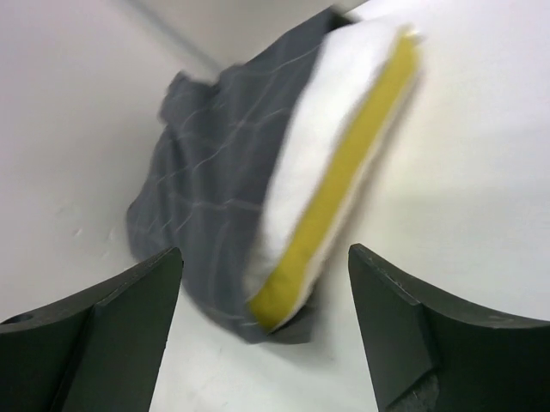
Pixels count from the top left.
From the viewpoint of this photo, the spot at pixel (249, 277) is 281 millimetres away.
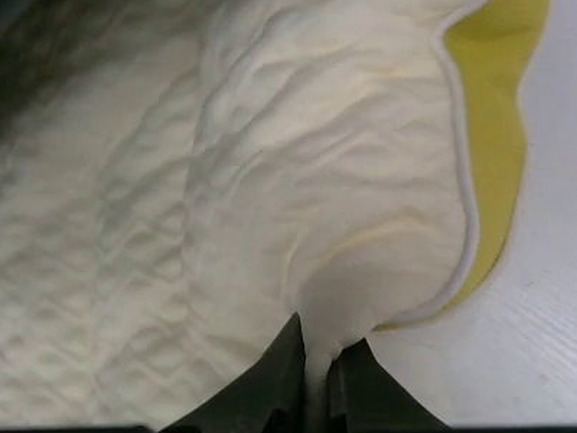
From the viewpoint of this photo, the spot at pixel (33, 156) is 292 millimetres away.
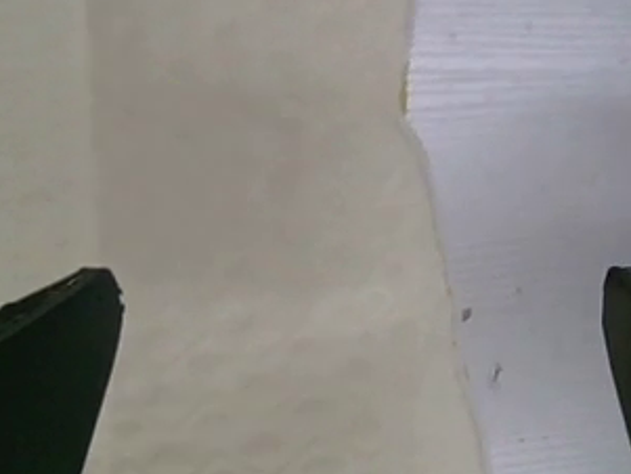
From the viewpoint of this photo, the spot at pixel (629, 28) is 331 millimetres away.
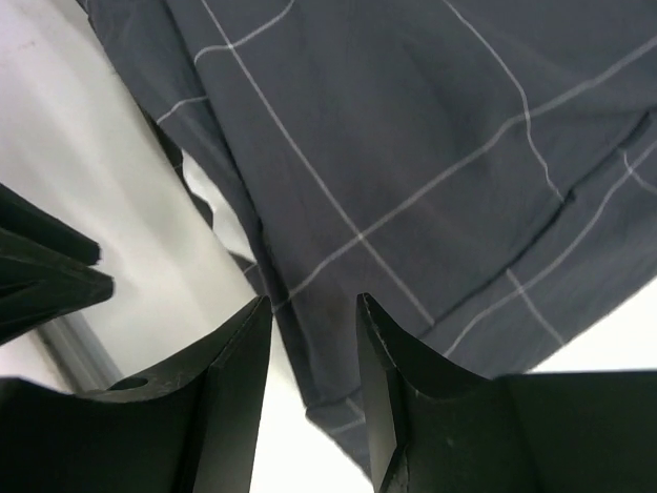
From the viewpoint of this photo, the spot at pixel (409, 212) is 208 millimetres away.
